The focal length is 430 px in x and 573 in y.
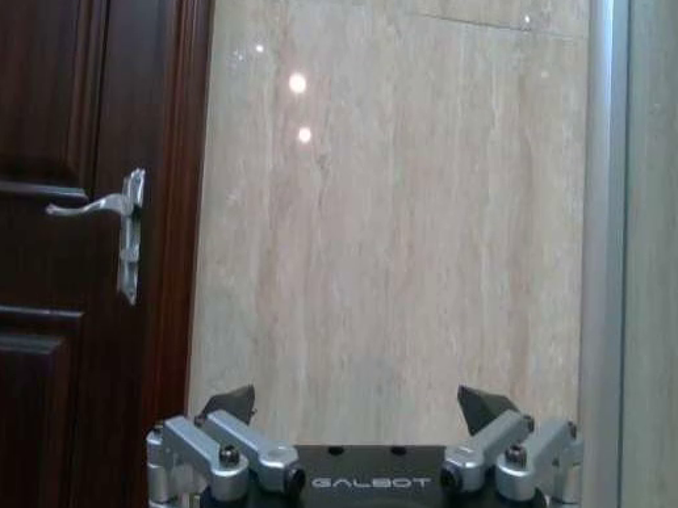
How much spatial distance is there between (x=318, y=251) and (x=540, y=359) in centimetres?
31.1

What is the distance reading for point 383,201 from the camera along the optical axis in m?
0.56

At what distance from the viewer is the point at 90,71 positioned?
25.07 inches

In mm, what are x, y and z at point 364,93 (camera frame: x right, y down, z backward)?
(34, -160, -562)

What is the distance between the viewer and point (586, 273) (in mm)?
562

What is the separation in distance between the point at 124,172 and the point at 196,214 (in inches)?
7.51

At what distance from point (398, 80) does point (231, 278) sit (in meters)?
0.29

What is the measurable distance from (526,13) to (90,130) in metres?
0.65

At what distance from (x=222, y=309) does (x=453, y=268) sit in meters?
0.30

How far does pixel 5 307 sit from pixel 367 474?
2.283ft

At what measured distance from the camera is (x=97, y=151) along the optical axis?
631mm

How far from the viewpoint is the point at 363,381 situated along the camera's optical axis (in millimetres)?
540

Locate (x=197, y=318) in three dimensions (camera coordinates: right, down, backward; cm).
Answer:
(-17.8, 6.1, -53.2)

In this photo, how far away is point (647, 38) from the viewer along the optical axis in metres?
0.55

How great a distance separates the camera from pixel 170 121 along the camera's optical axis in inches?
20.88

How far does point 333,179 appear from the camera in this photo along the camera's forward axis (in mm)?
553

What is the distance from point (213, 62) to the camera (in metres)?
0.55

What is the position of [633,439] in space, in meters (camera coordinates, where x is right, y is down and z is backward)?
(0.358, 0.169, -0.511)
